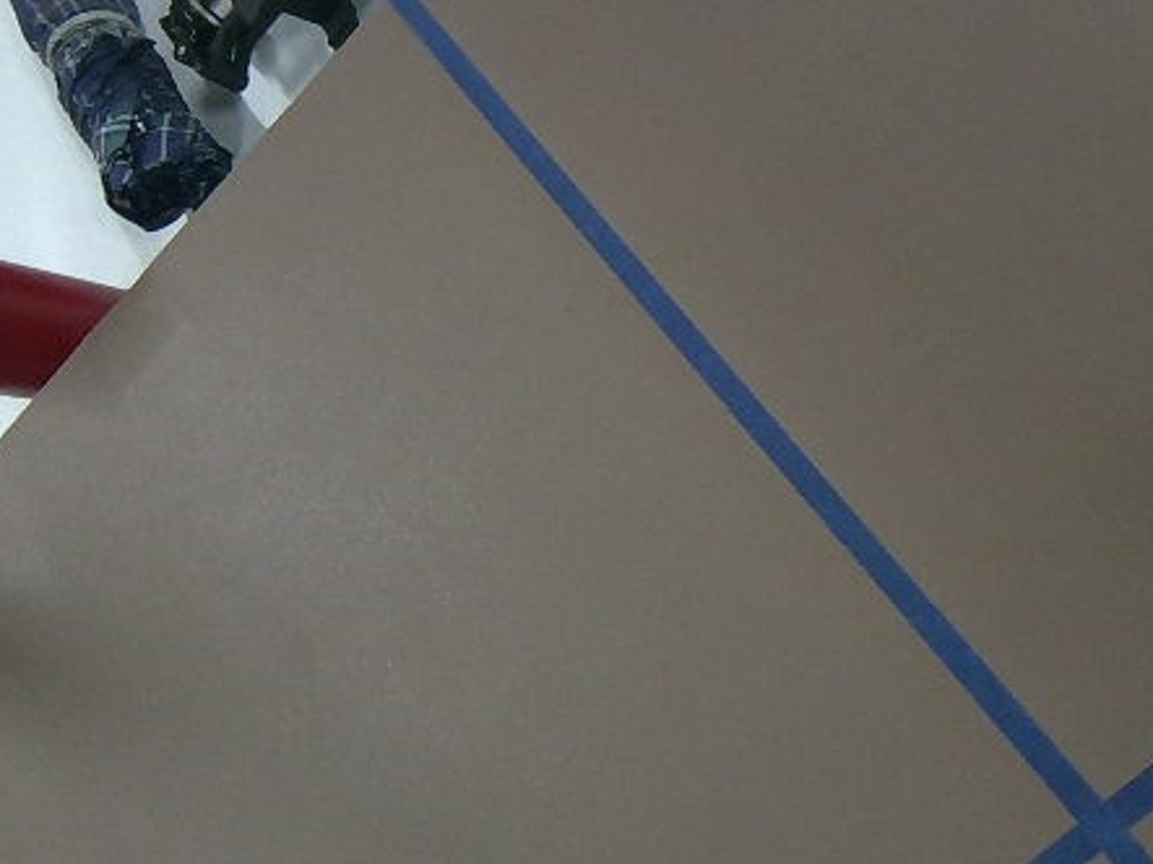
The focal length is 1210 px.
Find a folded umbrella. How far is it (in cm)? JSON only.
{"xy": [110, 61], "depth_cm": 61.1}
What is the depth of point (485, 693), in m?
0.441
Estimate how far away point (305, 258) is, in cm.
48.9
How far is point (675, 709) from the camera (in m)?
0.414
